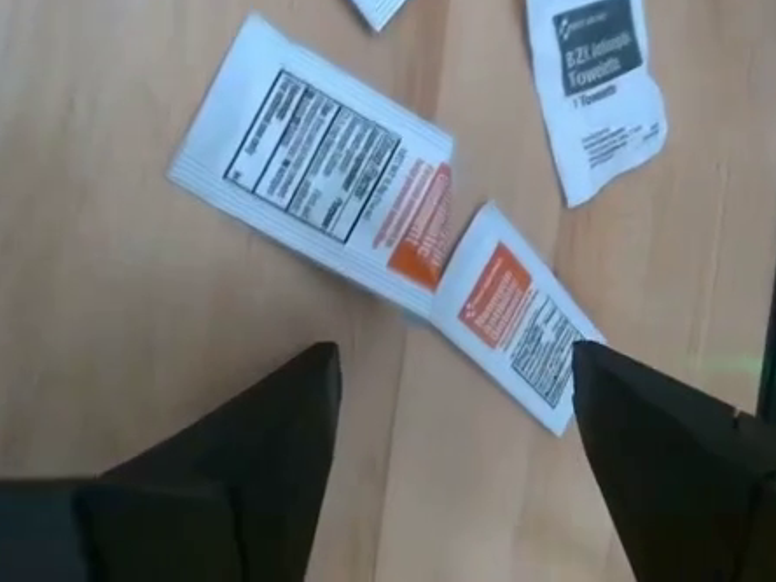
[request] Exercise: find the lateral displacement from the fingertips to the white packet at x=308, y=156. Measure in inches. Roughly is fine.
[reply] left: 1 inch
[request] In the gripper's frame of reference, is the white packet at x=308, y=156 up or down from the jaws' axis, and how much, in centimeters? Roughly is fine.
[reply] up: 4 centimeters
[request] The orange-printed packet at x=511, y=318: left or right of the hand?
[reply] right
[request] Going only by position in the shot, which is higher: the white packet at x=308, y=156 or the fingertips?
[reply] the white packet at x=308, y=156
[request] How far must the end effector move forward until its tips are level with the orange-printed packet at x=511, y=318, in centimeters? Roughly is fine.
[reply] approximately 3 centimeters
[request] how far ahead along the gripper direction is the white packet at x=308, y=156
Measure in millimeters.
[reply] approximately 7 millimeters
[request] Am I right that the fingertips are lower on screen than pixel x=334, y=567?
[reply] no
